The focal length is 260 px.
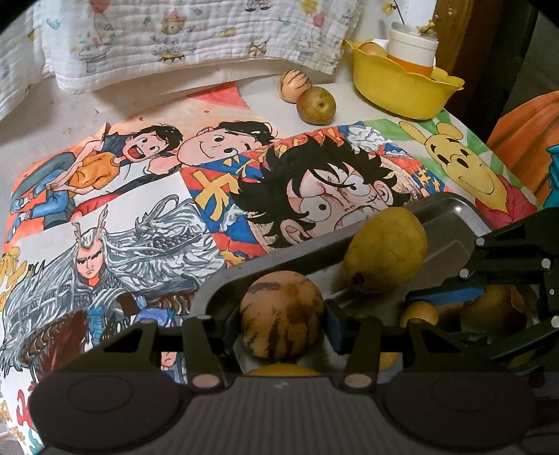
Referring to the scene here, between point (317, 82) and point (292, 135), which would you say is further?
point (317, 82)

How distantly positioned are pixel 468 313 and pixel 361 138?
257 millimetres

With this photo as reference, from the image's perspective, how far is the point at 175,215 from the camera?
21.4 centimetres

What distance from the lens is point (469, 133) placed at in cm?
37.5

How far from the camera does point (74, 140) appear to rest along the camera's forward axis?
0.835ft

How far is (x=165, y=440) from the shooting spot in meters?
0.035

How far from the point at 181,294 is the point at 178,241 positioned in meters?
0.048

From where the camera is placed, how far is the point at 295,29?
0.282 metres

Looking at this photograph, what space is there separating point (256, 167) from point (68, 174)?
24.0 cm

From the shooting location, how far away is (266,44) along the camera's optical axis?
0.948ft

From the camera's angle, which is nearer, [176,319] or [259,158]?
[176,319]

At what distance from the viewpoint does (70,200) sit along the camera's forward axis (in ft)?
0.695

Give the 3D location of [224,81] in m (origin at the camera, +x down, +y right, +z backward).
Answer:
(-0.233, -0.084, -0.318)

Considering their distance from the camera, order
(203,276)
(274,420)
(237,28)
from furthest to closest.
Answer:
1. (237,28)
2. (203,276)
3. (274,420)

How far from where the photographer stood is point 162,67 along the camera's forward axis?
9.05 inches

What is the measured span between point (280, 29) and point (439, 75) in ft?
1.051

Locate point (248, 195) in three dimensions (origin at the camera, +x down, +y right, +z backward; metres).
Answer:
(-0.044, -0.031, -0.236)

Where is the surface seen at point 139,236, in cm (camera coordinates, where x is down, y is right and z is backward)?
(-0.5, -12.1, -19.6)

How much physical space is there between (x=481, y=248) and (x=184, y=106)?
387 millimetres

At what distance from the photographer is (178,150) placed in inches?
10.71

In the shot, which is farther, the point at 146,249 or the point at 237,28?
the point at 237,28

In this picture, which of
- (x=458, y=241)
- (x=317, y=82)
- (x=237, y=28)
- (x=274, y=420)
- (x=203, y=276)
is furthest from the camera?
(x=317, y=82)

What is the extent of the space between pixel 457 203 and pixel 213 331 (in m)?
0.278
